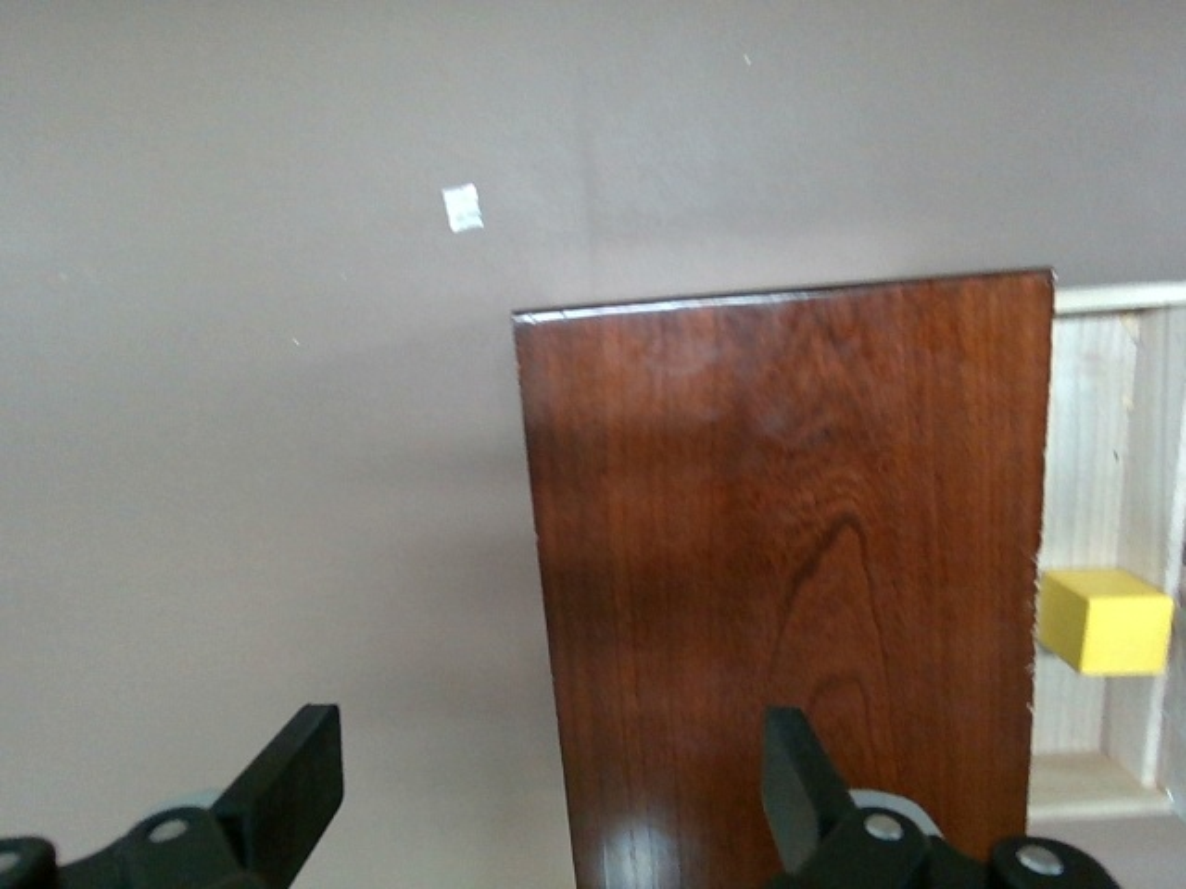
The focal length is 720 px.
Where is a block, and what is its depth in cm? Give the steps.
Location: (1105, 621)
Edge pixels: (1105, 567), (1105, 676)
Size in the image = 676 − 567 = 109 px
Physical size ≈ 6.7 cm
Distance = focal length × physical size / size in the image = 720 × 6.7 / 109 = 44.3 cm
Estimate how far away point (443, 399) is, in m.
0.558
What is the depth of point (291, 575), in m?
0.592
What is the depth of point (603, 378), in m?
0.345
